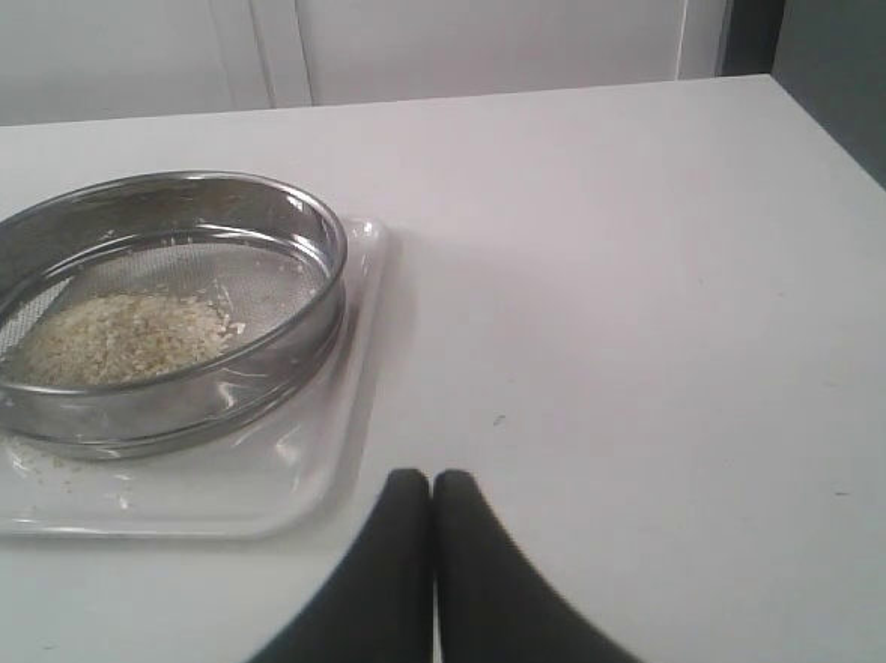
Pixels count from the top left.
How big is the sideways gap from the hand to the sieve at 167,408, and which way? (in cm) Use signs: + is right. -11.0
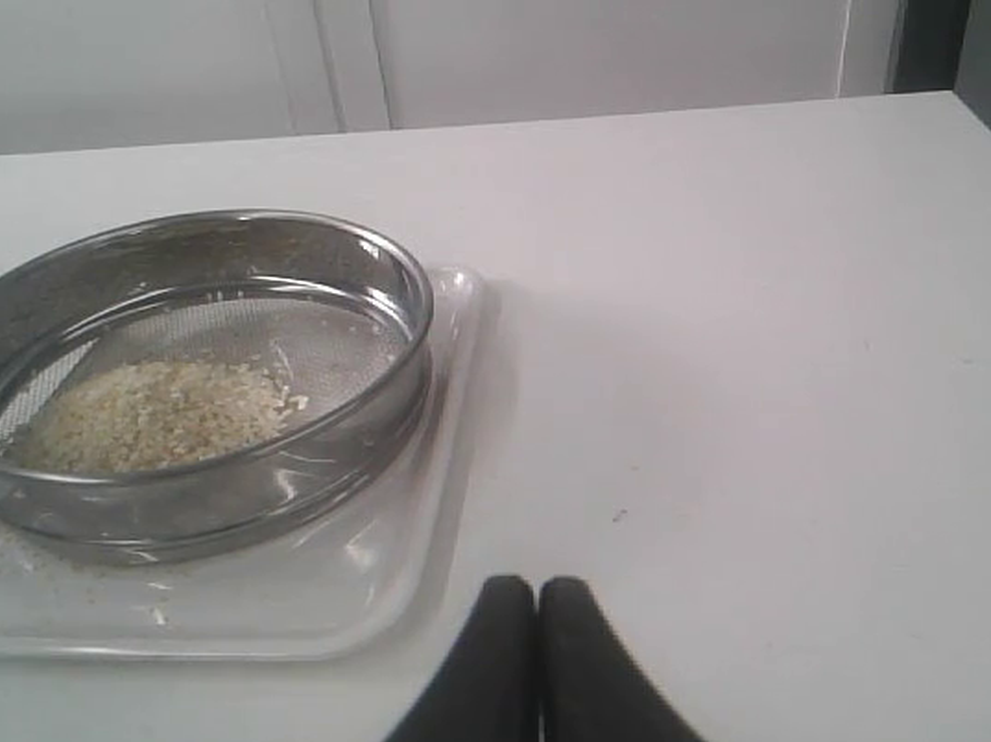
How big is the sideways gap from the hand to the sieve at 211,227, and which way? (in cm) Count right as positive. -15.3
